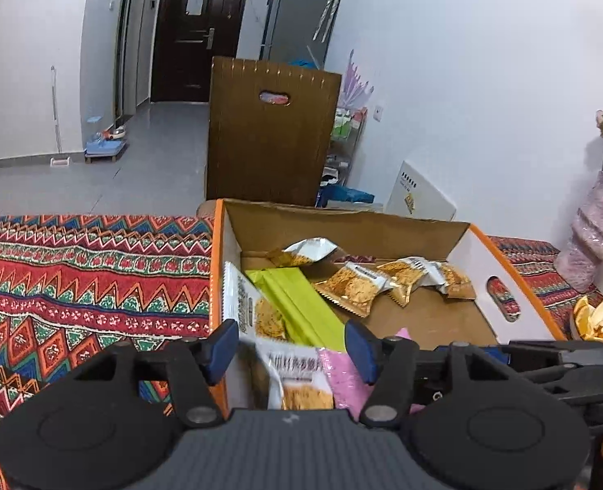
sensor-to-brown wooden panel near <270, 129> distance: 85 cm
the oat crisp packet near <295, 377> or the lime green bar near <295, 301> nearer camera: The oat crisp packet
distance from camera to the white cracker packet near <250, 305>: 21 cm
greater camera distance (the cardboard box near <500, 260>, the red zigzag-patterned tablecloth near <82, 272>): The cardboard box
distance to the spot at <338, 69> minus distance to the spot at <354, 347>: 194 cm
spatial distance the oat crisp packet near <295, 377> to the cardboard box near <500, 260>: 29 cm
the spot at <47, 261> distance to camera: 25 cm
